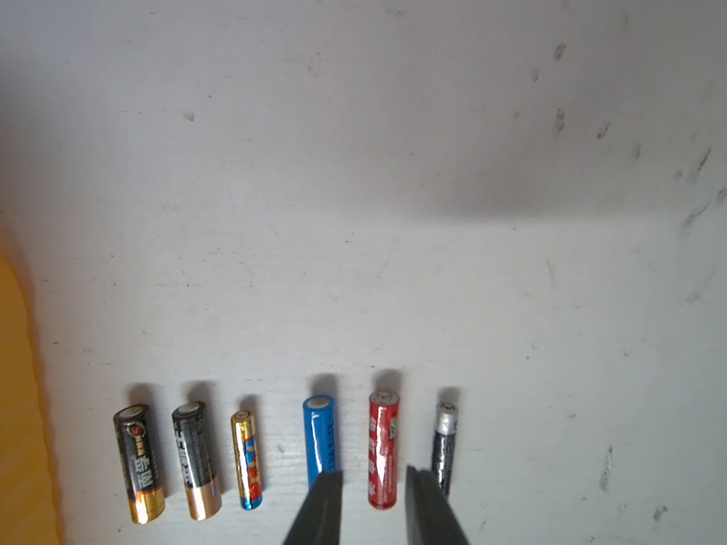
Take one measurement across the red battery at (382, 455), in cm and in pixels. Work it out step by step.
True span ~ 5.0 cm
Edge pixels: (382, 509), (384, 390)
Span in pixels = sqrt((384 - 382)**2 + (509 - 390)**2) = 119 px
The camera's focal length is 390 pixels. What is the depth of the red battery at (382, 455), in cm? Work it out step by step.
Depth = focal length * true span / span in pixels = 390 * 5.0 / 119 = 16.4 cm
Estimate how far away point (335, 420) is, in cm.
17.4
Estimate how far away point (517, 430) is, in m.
0.174
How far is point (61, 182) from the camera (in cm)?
16.3
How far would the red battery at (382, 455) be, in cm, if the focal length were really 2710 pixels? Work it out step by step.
Depth = focal length * true span / span in pixels = 2710 * 5.0 / 119 = 113.9 cm
